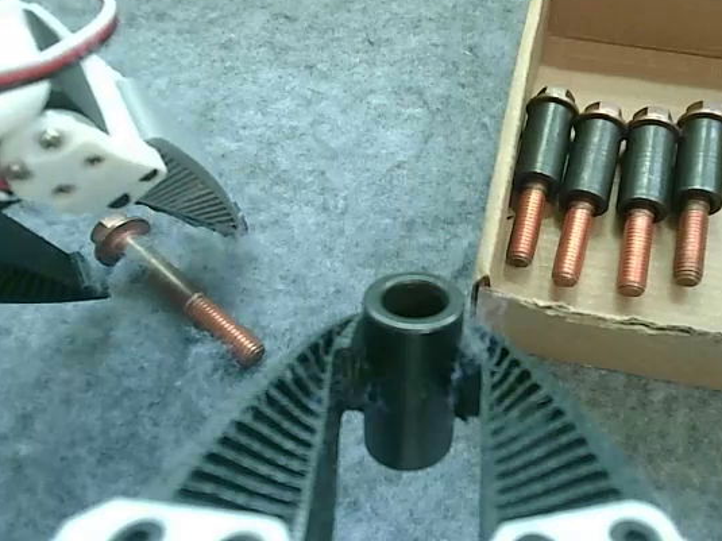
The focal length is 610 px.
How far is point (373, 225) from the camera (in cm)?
22.9
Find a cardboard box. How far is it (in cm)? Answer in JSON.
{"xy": [634, 27], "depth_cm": 26.5}
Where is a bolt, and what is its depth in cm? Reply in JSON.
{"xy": [115, 236], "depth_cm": 21.2}
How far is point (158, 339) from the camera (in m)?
0.207
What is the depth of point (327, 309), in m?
0.212
